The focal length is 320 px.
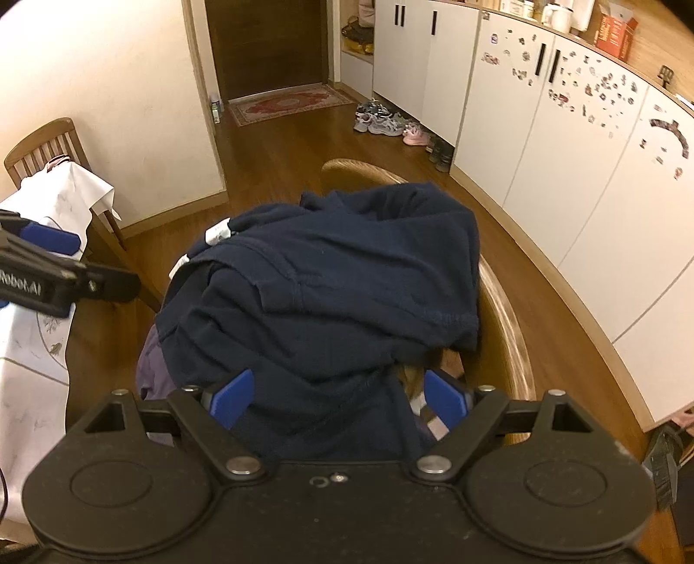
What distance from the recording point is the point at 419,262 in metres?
0.268

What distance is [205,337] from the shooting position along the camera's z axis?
0.781ft

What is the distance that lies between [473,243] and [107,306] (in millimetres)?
1513

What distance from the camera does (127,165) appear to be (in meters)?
1.173

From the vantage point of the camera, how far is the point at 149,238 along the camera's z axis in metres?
1.464

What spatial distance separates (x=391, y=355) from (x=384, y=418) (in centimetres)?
4.8

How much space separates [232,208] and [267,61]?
1.660 m

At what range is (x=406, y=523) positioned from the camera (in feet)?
0.143

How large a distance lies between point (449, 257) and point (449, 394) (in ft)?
0.606

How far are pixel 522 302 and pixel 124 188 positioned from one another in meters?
1.868

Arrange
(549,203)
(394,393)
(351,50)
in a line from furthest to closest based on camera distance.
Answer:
(351,50) → (549,203) → (394,393)

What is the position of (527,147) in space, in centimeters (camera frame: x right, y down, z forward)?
(77.2, -64.3, 109.9)

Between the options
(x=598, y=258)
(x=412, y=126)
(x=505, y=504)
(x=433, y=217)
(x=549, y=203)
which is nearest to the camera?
(x=505, y=504)

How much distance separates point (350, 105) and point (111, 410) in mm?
2700

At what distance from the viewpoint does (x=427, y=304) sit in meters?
0.263

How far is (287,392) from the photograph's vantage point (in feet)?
0.711

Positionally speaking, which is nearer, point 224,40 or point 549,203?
point 549,203

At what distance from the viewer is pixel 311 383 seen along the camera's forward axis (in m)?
0.226

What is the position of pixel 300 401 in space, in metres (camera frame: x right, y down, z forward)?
(-0.029, 0.068, 0.216)

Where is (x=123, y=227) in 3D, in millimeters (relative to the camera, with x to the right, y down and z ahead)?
(-1146, -390, 1410)

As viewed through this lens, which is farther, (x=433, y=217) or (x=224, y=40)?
(x=224, y=40)

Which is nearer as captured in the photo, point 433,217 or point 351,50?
point 433,217

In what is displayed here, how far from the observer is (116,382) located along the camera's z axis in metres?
1.016
